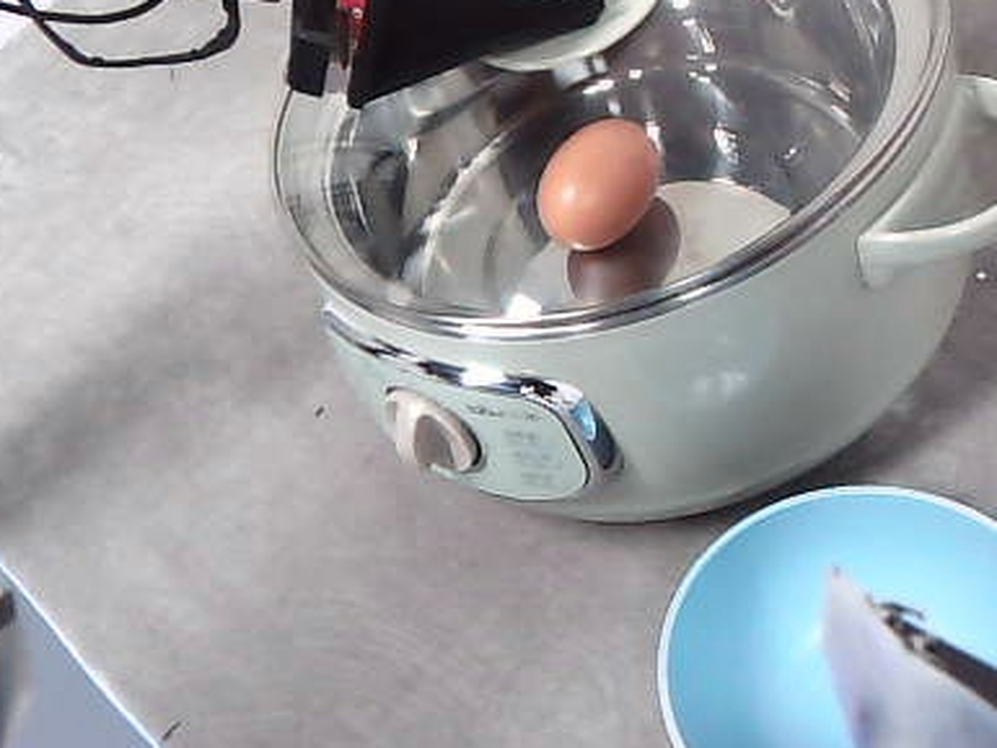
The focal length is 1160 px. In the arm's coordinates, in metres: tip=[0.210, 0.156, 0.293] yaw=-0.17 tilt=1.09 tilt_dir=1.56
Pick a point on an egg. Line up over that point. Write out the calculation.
Egg: at (599, 182)
Where the gripper would land: below the picture
Offset right in the picture ≈ 0.009 m
Offset up in the picture ≈ 0.287 m
Picture right, in the arm's axes = (cos(yaw), sin(yaw)) = (cos(-0.17), sin(-0.17)) = (0.986, -0.169)
Picture up, in the arm's axes = (-sin(yaw), cos(yaw)) = (0.169, 0.986)
Move = offset right · picture right + offset up · picture up = 0.009 · (0.986, -0.169) + 0.287 · (0.169, 0.986) = (0.057, 0.281) m
New position = tip + move = (0.210, 0.156) + (0.057, 0.281) = (0.267, 0.437) m
Distance to move = √(0.057² + 0.281²) = 0.287 m
Already lined up (within 0.02 m)? 0.287 ≥ 0.02, so no
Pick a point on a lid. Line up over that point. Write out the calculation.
Lid: at (625, 89)
Where the gripper would land: below the picture
Offset right in the picture ≈ 0.024 m
Offset up in the picture ≈ 0.352 m
Picture right, in the arm's axes = (cos(yaw), sin(yaw)) = (cos(-0.17), sin(-0.17)) = (0.986, -0.169)
Picture up, in the arm's axes = (-sin(yaw), cos(yaw)) = (0.169, 0.986)
Move = offset right · picture right + offset up · picture up = 0.024 · (0.986, -0.169) + 0.352 · (0.169, 0.986) = (0.083, 0.343) m
New position = tip + move = (0.210, 0.156) + (0.083, 0.343) = (0.293, 0.499) m
Distance to move = √(0.083² + 0.343²) = 0.353 m
Already lined up (within 0.02 m)? 0.353 ≥ 0.02, so no
